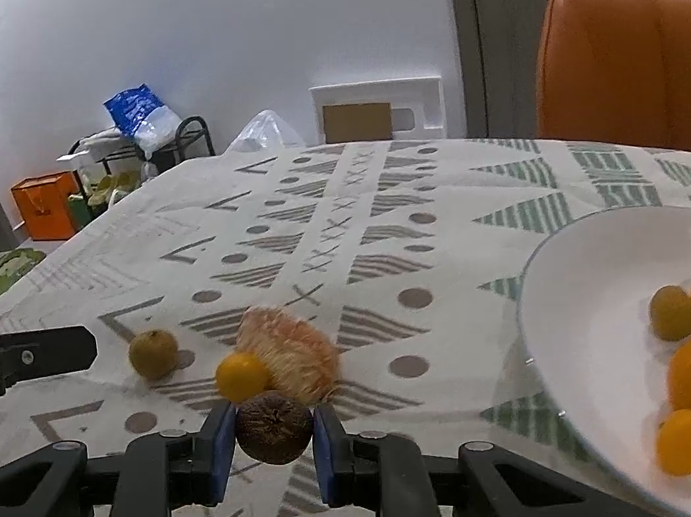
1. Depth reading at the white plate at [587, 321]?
20.5 cm
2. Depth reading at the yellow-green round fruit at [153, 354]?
25.6 cm
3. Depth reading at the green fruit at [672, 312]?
17.8 cm
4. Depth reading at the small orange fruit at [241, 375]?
22.9 cm
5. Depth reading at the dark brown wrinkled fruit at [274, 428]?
12.4 cm
